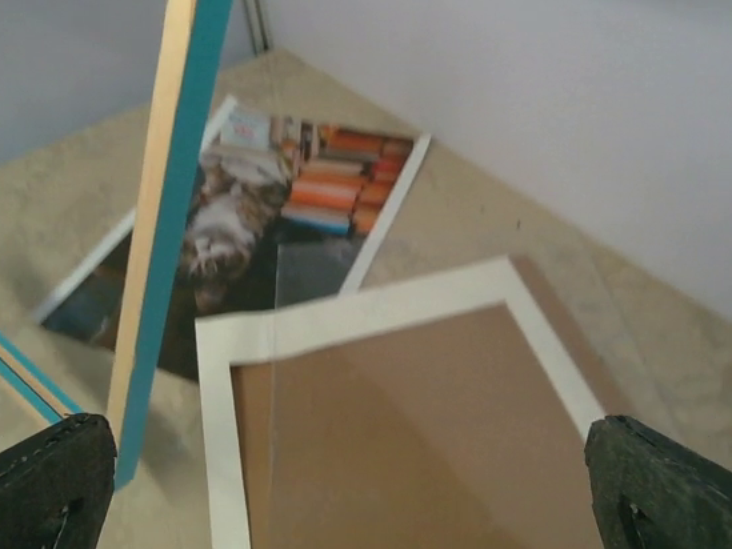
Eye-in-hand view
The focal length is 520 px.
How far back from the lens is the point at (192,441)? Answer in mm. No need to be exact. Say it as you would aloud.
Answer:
Four hundred fourteen millimetres
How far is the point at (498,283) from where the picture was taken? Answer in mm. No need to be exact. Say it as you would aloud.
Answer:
Five hundred two millimetres
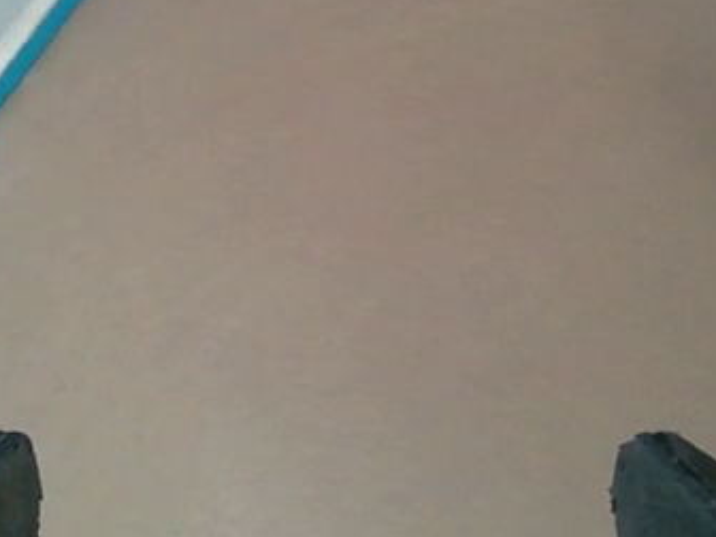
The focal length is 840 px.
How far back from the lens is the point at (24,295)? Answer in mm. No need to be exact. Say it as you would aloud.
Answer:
Three hundred six millimetres
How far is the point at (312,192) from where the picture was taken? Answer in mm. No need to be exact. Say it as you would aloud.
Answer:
Two hundred fifty-eight millimetres
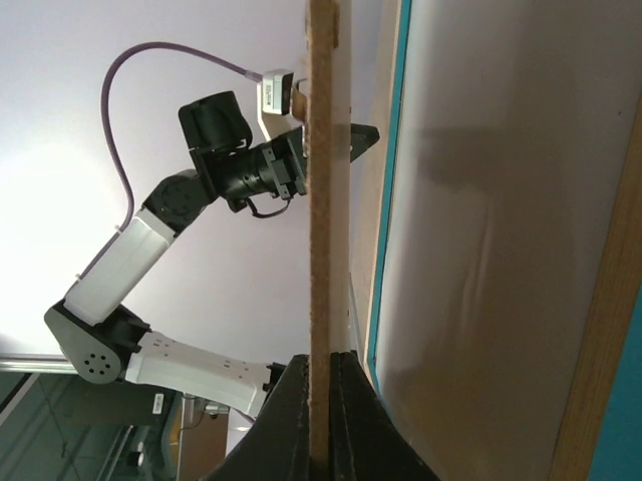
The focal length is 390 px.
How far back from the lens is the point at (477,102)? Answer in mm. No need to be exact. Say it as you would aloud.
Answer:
Two hundred thirty-four millimetres
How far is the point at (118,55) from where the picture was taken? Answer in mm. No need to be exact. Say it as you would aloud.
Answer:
Six hundred thirty-five millimetres
